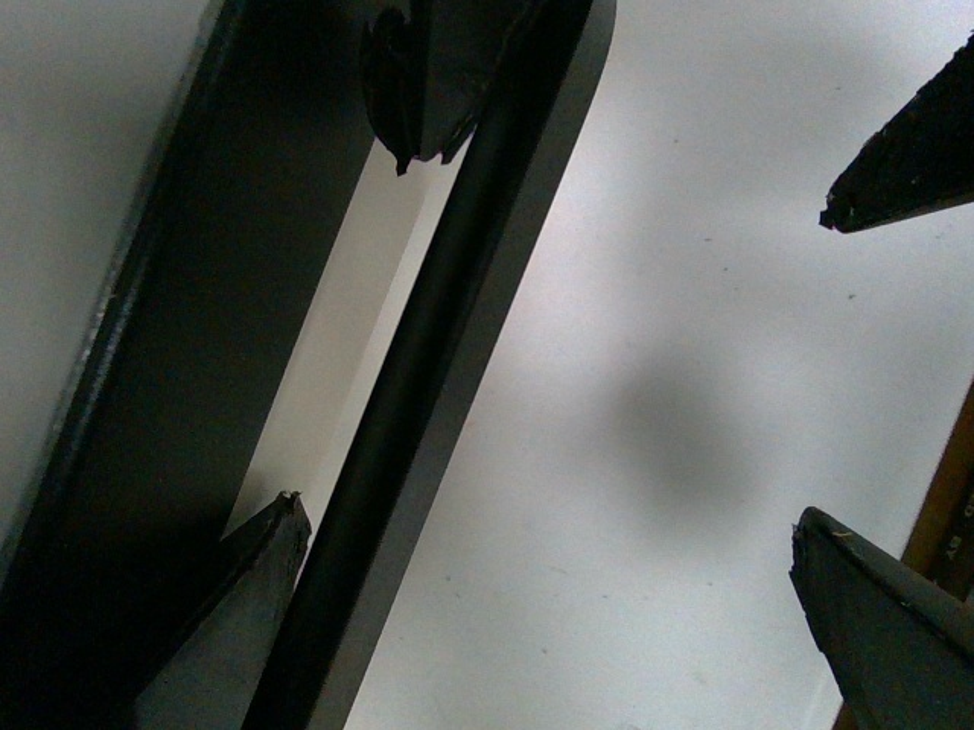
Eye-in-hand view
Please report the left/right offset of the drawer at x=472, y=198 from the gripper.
It's 0.4 inches to the left.
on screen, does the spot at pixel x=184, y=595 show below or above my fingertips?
In the photo, the spot at pixel x=184, y=595 is below the fingertips.
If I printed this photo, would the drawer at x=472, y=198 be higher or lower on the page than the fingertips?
In the photo, the drawer at x=472, y=198 appears higher than the fingertips.
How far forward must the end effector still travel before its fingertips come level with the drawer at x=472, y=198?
That'd be 0.2 inches.
